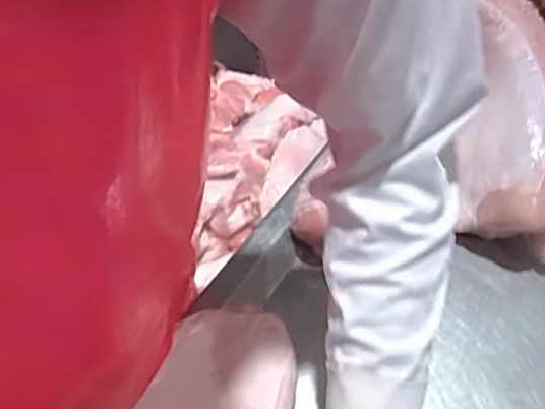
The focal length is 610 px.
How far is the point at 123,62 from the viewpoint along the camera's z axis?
24.2cm

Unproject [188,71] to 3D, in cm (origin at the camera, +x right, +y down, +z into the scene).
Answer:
(-3.7, -6.1, 28.2)

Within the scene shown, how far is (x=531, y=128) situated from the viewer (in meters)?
0.602

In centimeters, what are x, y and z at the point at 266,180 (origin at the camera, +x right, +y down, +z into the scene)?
(-0.6, -3.5, 87.4)

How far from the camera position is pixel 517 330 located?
586 millimetres

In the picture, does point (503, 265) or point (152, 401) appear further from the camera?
point (503, 265)

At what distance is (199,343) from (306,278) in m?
0.155

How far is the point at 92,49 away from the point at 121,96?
0.026m

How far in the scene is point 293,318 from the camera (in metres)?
0.591

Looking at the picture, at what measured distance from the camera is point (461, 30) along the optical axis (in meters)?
0.333

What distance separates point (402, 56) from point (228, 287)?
0.322 m

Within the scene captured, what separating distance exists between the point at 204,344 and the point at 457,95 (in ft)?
0.927

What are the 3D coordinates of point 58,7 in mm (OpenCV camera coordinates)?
(-70, -66, 210)

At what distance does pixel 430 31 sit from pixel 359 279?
155 mm

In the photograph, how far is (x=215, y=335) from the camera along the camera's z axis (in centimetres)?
50.6

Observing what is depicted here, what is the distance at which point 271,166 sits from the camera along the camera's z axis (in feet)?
2.903

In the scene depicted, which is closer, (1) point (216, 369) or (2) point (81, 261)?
(2) point (81, 261)

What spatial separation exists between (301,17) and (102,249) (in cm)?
15.2

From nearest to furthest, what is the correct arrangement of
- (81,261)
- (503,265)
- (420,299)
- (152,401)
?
(81,261) → (420,299) → (152,401) → (503,265)

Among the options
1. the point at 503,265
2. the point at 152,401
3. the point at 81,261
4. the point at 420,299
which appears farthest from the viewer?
the point at 503,265

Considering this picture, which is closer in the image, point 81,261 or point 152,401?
point 81,261

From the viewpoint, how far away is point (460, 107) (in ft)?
1.164

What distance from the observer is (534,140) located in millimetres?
594
